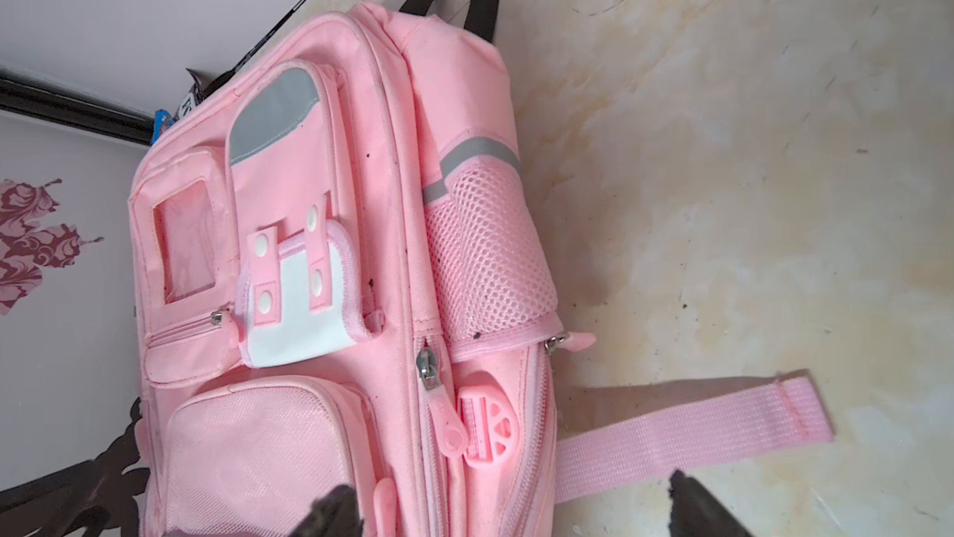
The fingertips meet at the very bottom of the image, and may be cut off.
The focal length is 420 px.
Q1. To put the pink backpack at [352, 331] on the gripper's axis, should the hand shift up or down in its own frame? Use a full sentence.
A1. To aim directly at the pink backpack at [352, 331], the end effector must shift, in its own frame, down.

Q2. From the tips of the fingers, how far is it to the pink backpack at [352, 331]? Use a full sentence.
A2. The gap between the jaw tips and the pink backpack at [352, 331] is about 14.3 centimetres.

